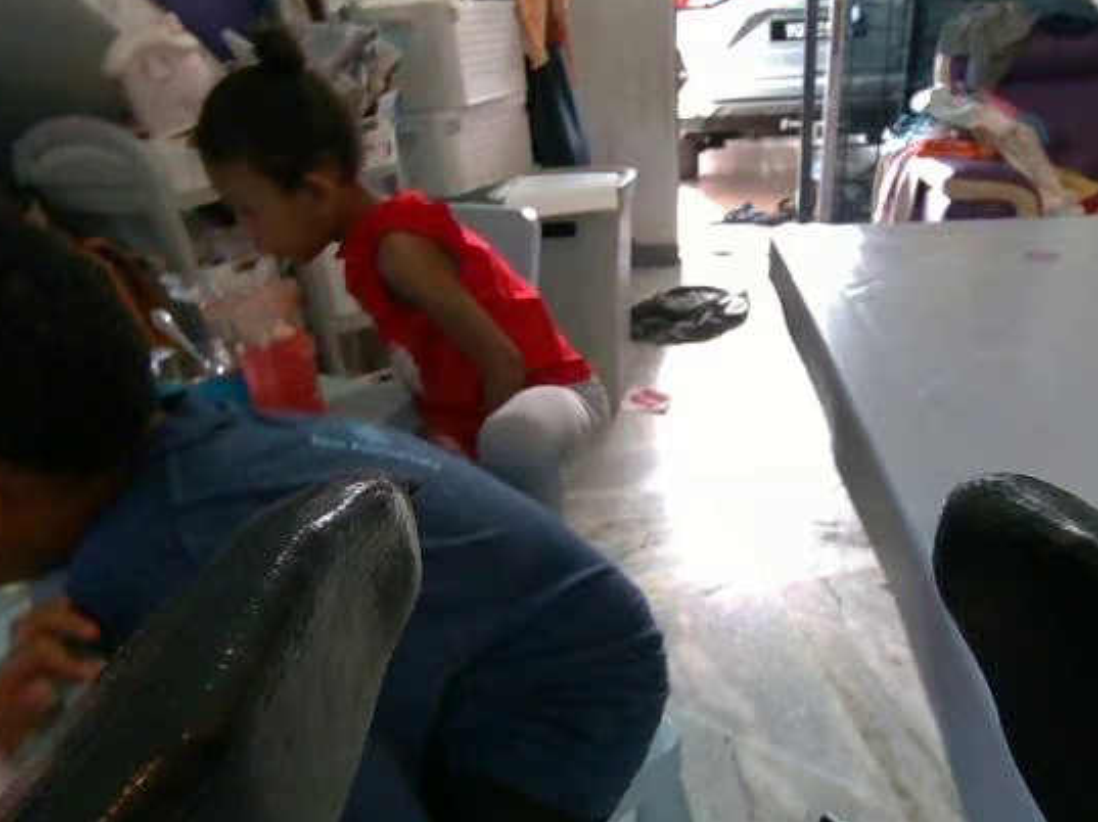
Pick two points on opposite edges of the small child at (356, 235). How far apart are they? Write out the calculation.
Physical size: about 53.8 cm
Edge pixels: (215, 89), (572, 457)
Size in pixels = sqrt((572 - 215)^2 + (457 - 89)^2) = 513 px
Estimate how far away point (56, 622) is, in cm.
42.5
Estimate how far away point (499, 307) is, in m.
0.993
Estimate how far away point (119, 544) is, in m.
0.445
